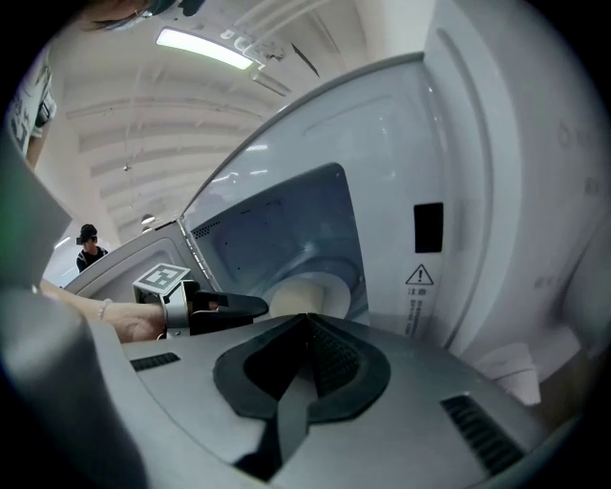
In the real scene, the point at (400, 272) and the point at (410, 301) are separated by 19 millimeters, point to point.
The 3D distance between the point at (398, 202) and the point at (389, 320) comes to 69 millimeters.
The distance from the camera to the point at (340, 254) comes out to 334 millimeters.
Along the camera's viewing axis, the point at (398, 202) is 51 millimeters out.
